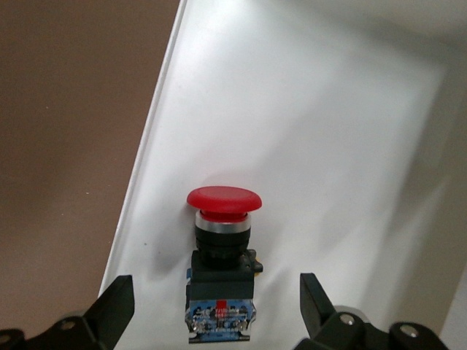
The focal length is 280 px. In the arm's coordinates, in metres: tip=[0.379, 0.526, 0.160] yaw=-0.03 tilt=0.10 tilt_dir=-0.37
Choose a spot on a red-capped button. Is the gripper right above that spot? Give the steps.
Red-capped button: at (221, 266)
Going straight down, the gripper lands at: (216, 278)
Error right in the picture ≈ 0.002 m
Error up in the picture ≈ 0.018 m
Picture right, in the arm's axes = (cos(yaw), sin(yaw)) = (cos(-0.03), sin(-0.03)) = (1.000, -0.030)
Picture up, in the arm's axes = (-sin(yaw), cos(yaw)) = (0.030, 1.000)
Move = error right · picture right + error up · picture up = 0.002 · (1.000, -0.030) + 0.018 · (0.030, 1.000) = (0.003, 0.018) m
Target = tip + move = (0.379, 0.526) + (0.003, 0.018) = (0.382, 0.544) m
Length of the move = √(0.003² + 0.018²) = 0.018 m
Lined up (within 0.02 m)? 0.018 < 0.02, so yes
